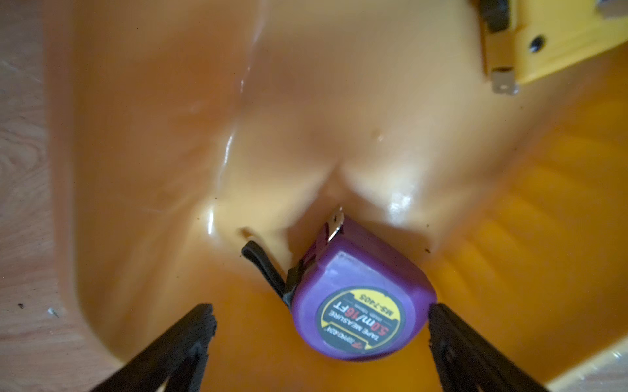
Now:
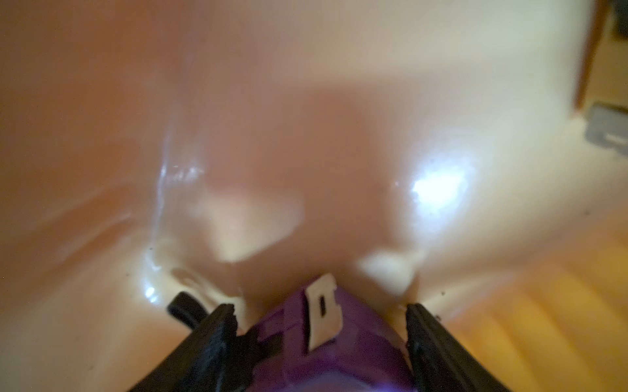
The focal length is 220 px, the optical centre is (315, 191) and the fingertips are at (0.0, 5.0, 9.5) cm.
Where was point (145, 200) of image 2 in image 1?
[218, 155]
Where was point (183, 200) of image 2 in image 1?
[240, 164]
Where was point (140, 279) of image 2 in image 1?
[206, 223]
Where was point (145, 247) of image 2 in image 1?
[212, 196]
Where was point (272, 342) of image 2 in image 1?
[309, 261]
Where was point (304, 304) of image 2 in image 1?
[326, 226]
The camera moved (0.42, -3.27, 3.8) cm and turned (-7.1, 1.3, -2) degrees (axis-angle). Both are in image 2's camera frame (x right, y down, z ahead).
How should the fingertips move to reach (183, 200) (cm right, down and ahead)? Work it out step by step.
Same point in image 1: (240, 164)
Lens distortion: small
Corrected for the turn = (240, 164) rotated by (7.1, -1.3, 2) degrees = (234, 133)
Shift in y = 133 − 200 = -67 px
Pixels from centre = 133 − 191 = -58 px
Depth = (focal length × move down − pixels from centre × move ahead) ÷ shift = (220 × (-3.27) − (-58) × 3.8) ÷ (-67) = (-719.4 − (-220.4)) ÷ (-67) = -499 ÷ (-67) = 7.4 cm
Right of the camera = (x − centre x) × depth ÷ focal length = (183 − 315) × 7.4 ÷ 220 = -4.4 cm
Down from the camera = (y − centre y) × depth ÷ focal length = (200 − 191) × 7.4 ÷ 220 = 0.3 cm
From the fingertips = (right, down, depth) − fingertips = (-4.4, 0.3, 7.4) − (0.0, 5.0, 9.5) = (-4.4, -4.7, -2.1) cm
Between the fingers? no
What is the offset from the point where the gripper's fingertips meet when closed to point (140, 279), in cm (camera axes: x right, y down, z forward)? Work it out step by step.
Same point in image 1: (206, 223)
Lens distortion: small
Corrected for the turn = (206, 223) rotated by (7.1, -1.3, 2) degrees = (200, 192)
Shift in y = 192 − 279 = -87 px
Pixels from centre = 192 − 191 = 1 px
Depth = (focal length × move down − pixels from centre × move ahead) ÷ shift = (220 × (-3.27) − 1 × 3.8) ÷ (-87) = (-719.4 − 3.8) ÷ (-87) = -723.2 ÷ (-87) = 8.3 cm
Right of the camera ≈ -6.6 cm
Down from the camera ≈ 3.1 cm
From the fingertips = (right, down, depth) − fingertips = (-6.6, 3.1, 8.3) − (0.0, 5.0, 9.5) = (-6.6, -1.9, -1.2) cm
Between the fingers? no
